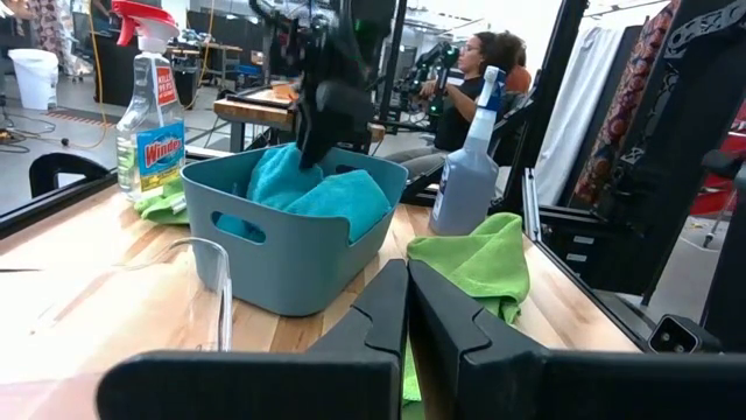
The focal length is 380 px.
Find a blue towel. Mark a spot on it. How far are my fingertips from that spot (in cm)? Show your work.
Where the fingertips would meet: pixel (410, 279), depth ≈ 11.0 cm
Blue towel: pixel (291, 190), depth ≈ 43.6 cm
Ahead = object depth - fingertip depth = 43.6 - 11.0 = 32.6 cm
Right of the fingertips ≈ -10.6 cm
Down from the fingertips ≈ -4.5 cm
Total distance = √(ahead² + right² + down²) = √(32.6² + (-10.6)² + (-4.5)²) = 34.6 cm
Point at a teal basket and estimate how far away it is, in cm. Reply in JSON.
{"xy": [294, 270], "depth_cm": 36.7}
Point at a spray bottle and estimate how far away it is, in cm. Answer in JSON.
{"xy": [152, 159], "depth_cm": 55.6}
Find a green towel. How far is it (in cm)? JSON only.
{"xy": [478, 260], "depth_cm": 49.9}
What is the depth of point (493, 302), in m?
0.437
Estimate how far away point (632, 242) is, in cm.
85.5
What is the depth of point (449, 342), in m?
0.066
